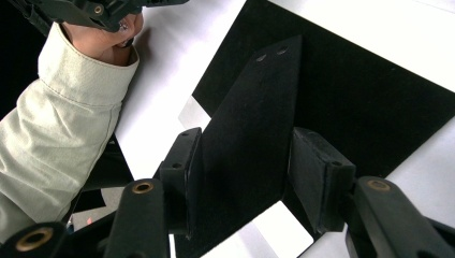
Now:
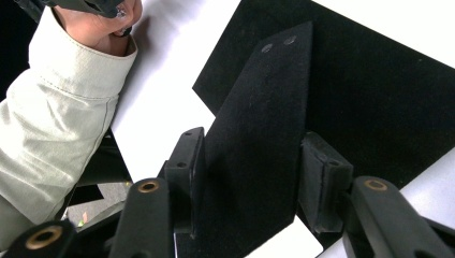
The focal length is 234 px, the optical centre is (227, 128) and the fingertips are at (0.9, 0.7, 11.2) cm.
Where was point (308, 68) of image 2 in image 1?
[297, 73]
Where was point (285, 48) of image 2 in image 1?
[278, 58]
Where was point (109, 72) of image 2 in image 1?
[113, 81]
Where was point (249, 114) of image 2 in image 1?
[244, 112]
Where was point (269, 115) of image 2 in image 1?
[262, 113]
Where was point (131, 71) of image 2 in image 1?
[133, 80]
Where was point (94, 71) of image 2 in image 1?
[99, 80]
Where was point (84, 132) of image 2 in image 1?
[89, 138]
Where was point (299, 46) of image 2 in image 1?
[290, 56]
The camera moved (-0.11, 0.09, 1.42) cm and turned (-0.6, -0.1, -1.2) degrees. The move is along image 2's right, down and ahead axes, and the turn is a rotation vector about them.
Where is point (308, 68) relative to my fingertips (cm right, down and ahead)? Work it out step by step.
Same point in image 1: (297, 73)
Lens distortion: small
With the camera's turn undone = (297, 73) rotated by (0.6, 0.1, 1.2) degrees = (299, 72)
Disparity in x = 299 - 308 = -9 px, too small to triangulate
Depth ≈ 10.2 cm
Right of the camera = (x - centre x) * depth / focal length = (308 - 227) * 10.2 / 234 = 3.5 cm
Down from the camera = (y - centre y) * depth / focal length = (68 - 128) * 10.2 / 234 = -2.6 cm
From the fingertips = (right, down, depth) - fingertips = (3.5, -2.6, 10.2) - (0.9, 0.7, 11.2) = (2.6, -3.3, -1.0) cm
Between the fingers? no
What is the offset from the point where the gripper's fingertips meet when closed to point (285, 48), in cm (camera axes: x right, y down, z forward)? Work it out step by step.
Same point in image 1: (278, 58)
Lens distortion: small
With the camera's turn undone = (278, 58) rotated by (0.6, 0.1, 1.2) degrees = (280, 56)
Disparity in y = 56 - 48 = 8 px, too small to triangulate
Depth ≈ 13.3 cm
Right of the camera = (x - centre x) * depth / focal length = (285 - 227) * 13.3 / 234 = 3.3 cm
Down from the camera = (y - centre y) * depth / focal length = (48 - 128) * 13.3 / 234 = -4.5 cm
From the fingertips = (right, down, depth) - fingertips = (3.3, -4.5, 13.3) - (0.9, 0.7, 11.2) = (2.4, -5.2, 2.1) cm
Between the fingers? no
